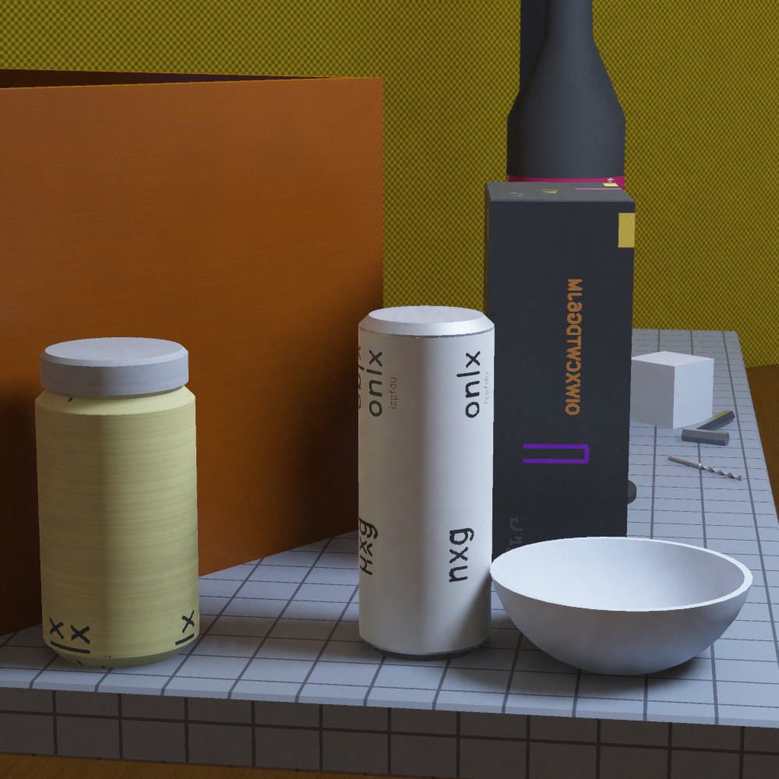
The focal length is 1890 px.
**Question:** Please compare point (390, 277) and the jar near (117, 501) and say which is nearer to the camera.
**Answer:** the jar near (117, 501)

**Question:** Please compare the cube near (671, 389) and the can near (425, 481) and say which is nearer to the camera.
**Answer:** the can

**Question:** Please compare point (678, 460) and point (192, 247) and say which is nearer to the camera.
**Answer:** point (192, 247)

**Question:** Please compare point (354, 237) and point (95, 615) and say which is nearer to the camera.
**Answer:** point (95, 615)

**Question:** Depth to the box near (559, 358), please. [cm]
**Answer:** roughly 82.7 cm

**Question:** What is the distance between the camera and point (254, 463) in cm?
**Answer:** roughly 87.3 cm

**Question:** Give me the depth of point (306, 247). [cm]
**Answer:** roughly 88.1 cm

